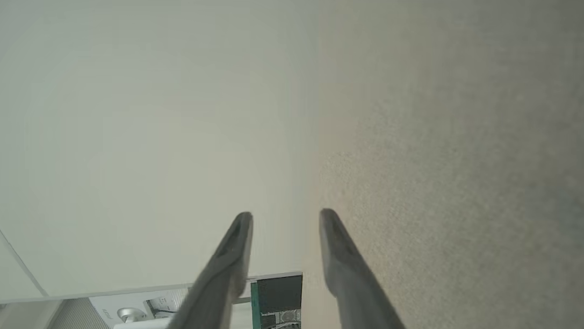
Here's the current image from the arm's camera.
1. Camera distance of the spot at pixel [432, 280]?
13.7 centimeters
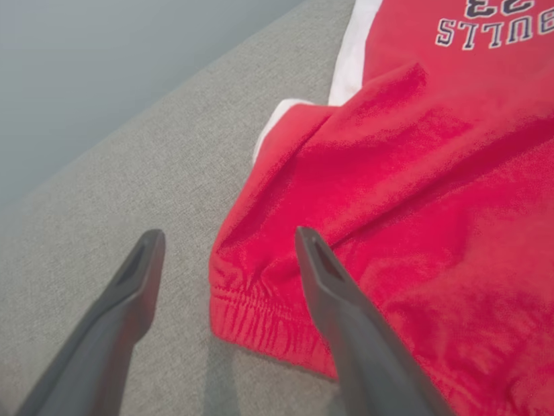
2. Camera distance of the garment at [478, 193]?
13.1 centimeters
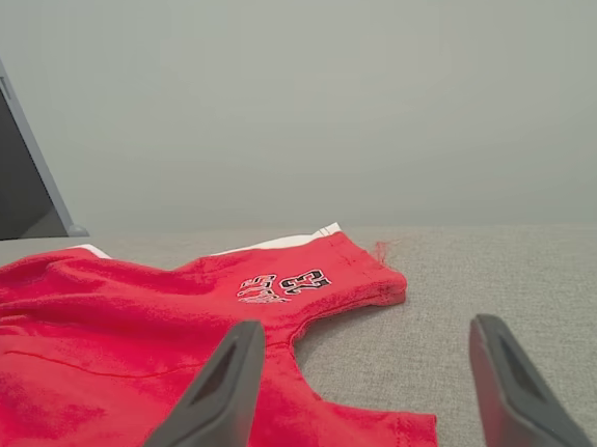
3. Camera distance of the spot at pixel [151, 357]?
29.1 centimeters
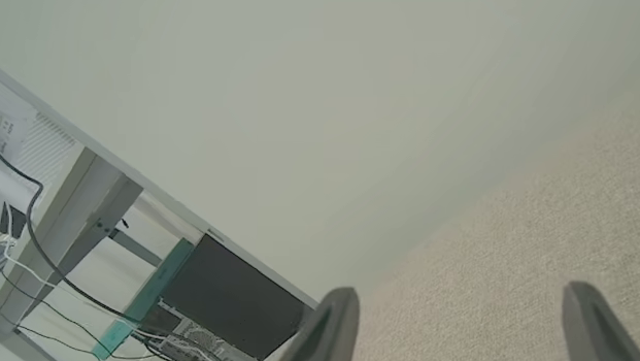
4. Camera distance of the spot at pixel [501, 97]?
69.1 centimeters
